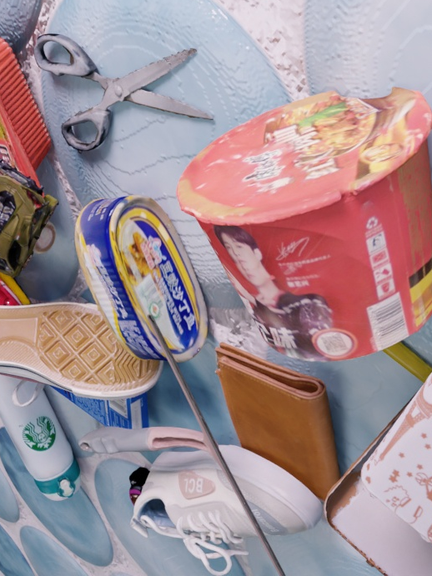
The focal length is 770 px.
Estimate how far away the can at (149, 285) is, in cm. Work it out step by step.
Opposite edges: (105, 198), (178, 361)
True size: about 14.7 cm
Size in the image = sqrt((178 - 105)^2 + (361 - 198)^2) = 179 px
Distance from the camera = focal length * true size / size in the image = 770 * 14.7 / 179 = 63.2 cm
